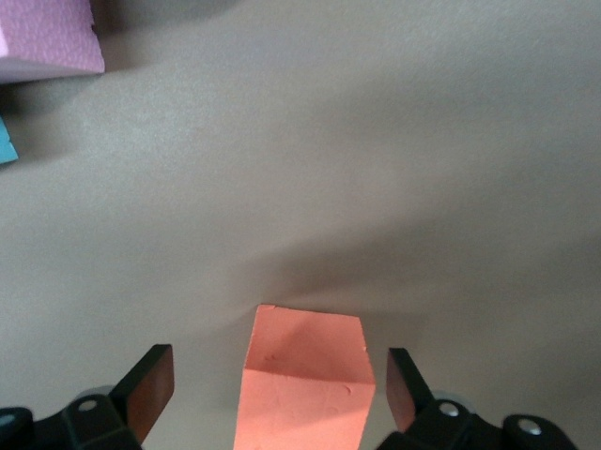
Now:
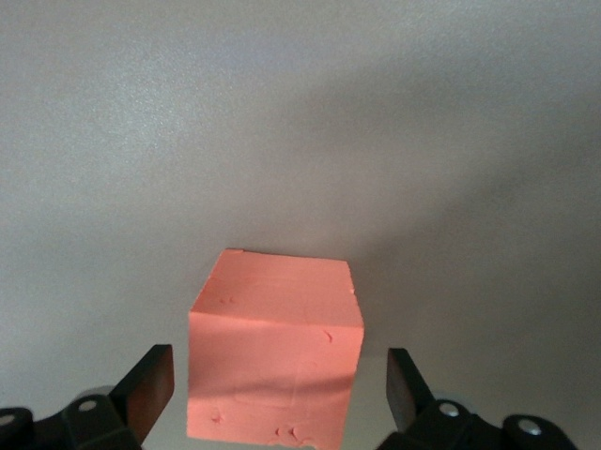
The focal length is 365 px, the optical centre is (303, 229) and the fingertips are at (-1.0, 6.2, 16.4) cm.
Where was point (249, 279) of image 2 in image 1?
[283, 336]
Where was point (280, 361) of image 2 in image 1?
[309, 408]
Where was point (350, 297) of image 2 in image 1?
[363, 355]
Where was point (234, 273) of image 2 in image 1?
[271, 330]
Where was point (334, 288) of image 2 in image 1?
[350, 345]
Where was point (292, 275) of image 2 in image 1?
[316, 331]
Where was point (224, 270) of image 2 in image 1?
[263, 327]
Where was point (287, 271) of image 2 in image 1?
[312, 327]
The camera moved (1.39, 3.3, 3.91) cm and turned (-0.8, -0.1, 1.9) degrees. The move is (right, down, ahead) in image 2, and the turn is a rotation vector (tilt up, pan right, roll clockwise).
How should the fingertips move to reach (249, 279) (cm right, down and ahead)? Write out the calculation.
In image 1: (283, 336)
Lens distortion: small
Without the rotation = (283, 336) rotated by (0.8, 0.1, -1.9) degrees = (287, 331)
Parallax in y = 331 - 279 = 52 px
Pixels from centre = 331 - 229 = 102 px
Depth = (focal length * move down - pixels from centre * move ahead) / parallax = (365 * 3.3 - 102 * 3.91) / 52 = (1204.5 - 398.82) / 52 = 805.68 / 52 = 15.5 cm
Right of the camera = (x - centre x) * depth / focal length = (249 - 303) * 15.5 / 365 = -2.3 cm
Down from the camera = (y - centre y) * depth / focal length = (279 - 229) * 15.5 / 365 = 2.1 cm
From the fingertips = (right, down, depth) - fingertips = (-2.3, 2.1, 15.5) - (-1.0, 6.2, 16.4) = (-1.3, -4.1, -0.9) cm
Would the fingertips close on that exact spot? no
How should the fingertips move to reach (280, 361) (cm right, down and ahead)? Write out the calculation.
In image 1: (309, 408)
Lens distortion: small
Without the rotation = (309, 408) rotated by (0.8, 0.1, -1.9) degrees = (315, 401)
Parallax in y = 401 - 361 = 40 px
Pixels from centre = 401 - 229 = 172 px
Depth = (focal length * move down - pixels from centre * move ahead) / parallax = (365 * 3.3 - 172 * 3.91) / 40 = (1204.5 - 672.52) / 40 = 531.98 / 40 = 13.3 cm
Right of the camera = (x - centre x) * depth / focal length = (280 - 303) * 13.3 / 365 = -0.8 cm
Down from the camera = (y - centre y) * depth / focal length = (361 - 229) * 13.3 / 365 = 4.8 cm
From the fingertips = (right, down, depth) - fingertips = (-0.8, 4.8, 13.3) - (-1.0, 6.2, 16.4) = (0.2, -1.4, -3.1) cm
Would the fingertips close on that exact spot? maybe
